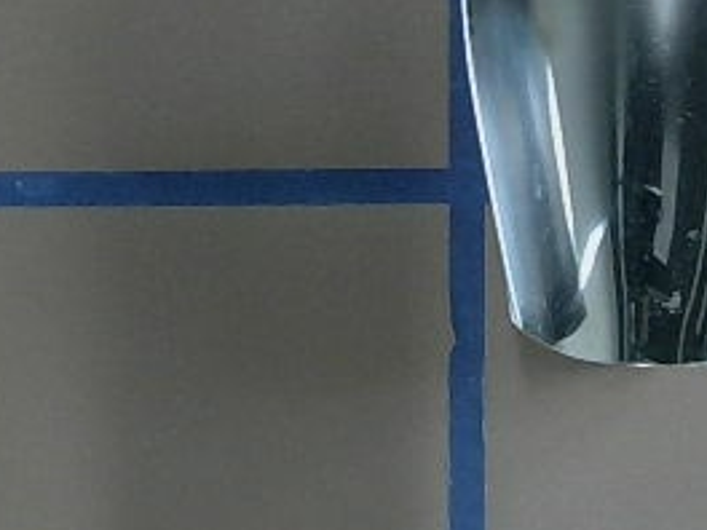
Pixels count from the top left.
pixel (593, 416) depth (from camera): 33.8 cm
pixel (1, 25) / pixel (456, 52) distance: 13.0 cm
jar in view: nope
